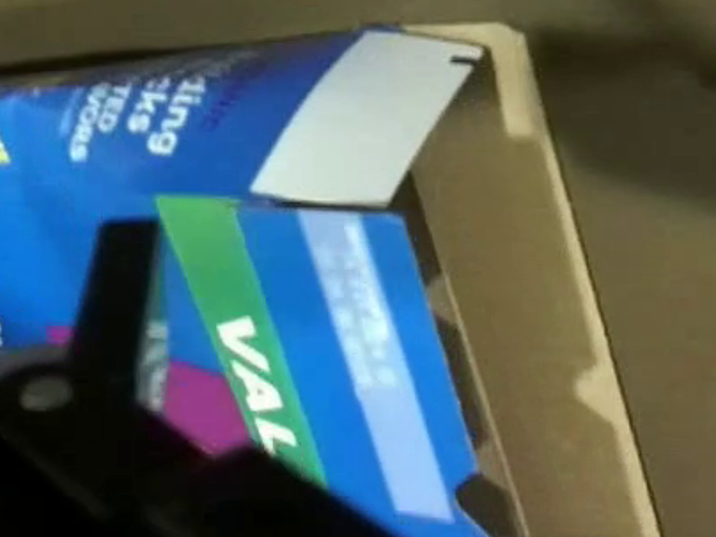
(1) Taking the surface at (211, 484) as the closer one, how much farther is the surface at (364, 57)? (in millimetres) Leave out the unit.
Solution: 161
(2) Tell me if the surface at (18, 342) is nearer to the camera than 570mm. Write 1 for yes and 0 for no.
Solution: 1
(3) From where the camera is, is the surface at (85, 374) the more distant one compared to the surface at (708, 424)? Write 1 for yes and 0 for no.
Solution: 0
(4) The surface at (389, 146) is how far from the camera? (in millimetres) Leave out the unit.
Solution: 236
